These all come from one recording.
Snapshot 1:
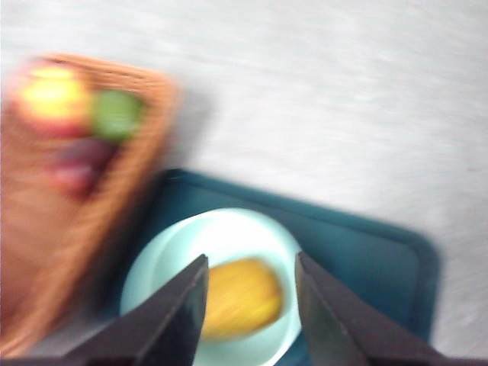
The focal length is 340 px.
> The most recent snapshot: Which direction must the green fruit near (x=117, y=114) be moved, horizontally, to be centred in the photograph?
Right.
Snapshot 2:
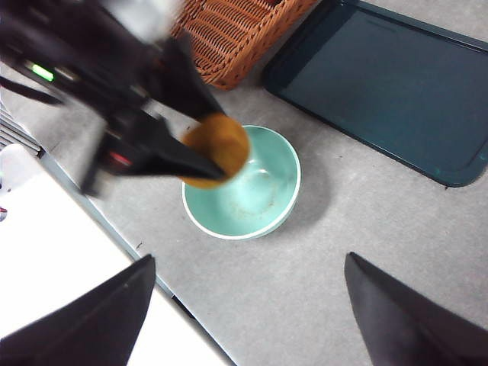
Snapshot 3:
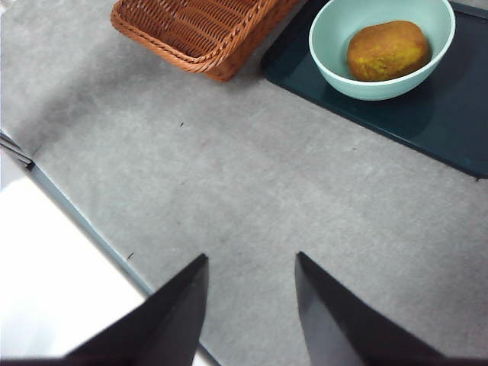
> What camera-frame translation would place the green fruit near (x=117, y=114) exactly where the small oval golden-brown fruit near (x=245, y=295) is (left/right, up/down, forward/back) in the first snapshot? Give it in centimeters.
11.8 centimeters right, 14.4 centimeters down, 6.9 centimeters back.
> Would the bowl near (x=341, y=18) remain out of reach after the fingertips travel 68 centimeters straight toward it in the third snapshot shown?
No.
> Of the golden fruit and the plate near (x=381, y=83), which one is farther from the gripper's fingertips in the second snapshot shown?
The plate.
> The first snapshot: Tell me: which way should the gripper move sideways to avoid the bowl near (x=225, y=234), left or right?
Right.
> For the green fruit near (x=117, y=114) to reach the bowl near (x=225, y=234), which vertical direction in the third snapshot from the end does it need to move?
Down.
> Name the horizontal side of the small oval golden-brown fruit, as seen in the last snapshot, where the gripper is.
Left.
